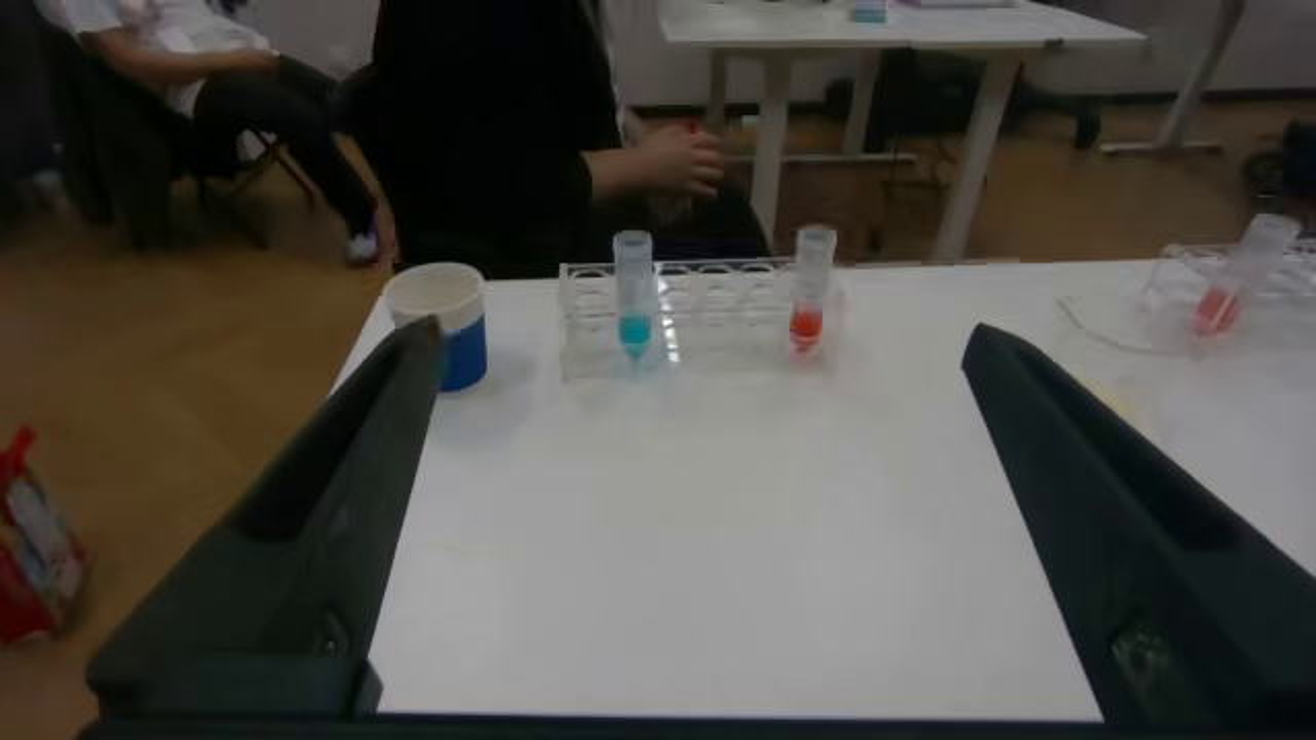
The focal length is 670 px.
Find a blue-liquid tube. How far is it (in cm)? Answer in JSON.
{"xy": [632, 243], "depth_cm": 51.5}
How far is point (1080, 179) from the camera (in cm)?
268.5
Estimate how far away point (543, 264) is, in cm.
96.1
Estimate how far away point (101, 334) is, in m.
1.878
